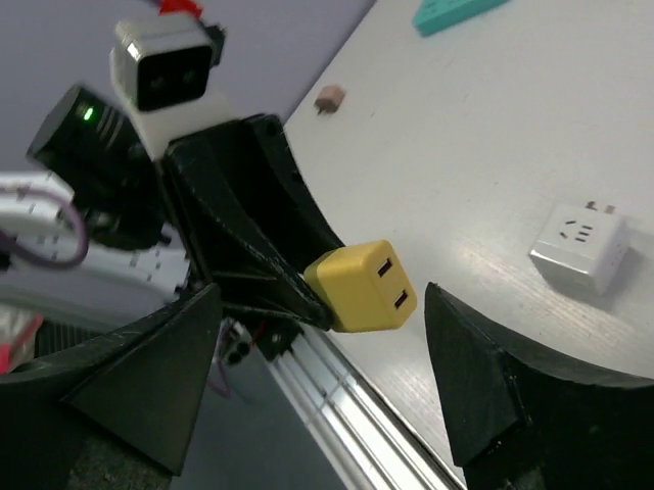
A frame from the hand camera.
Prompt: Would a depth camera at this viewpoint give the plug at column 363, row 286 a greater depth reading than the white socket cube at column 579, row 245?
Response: no

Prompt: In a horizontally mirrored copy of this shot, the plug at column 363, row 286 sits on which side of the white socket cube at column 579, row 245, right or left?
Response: right

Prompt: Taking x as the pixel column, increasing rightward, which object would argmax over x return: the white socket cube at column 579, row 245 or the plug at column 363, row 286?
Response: the white socket cube

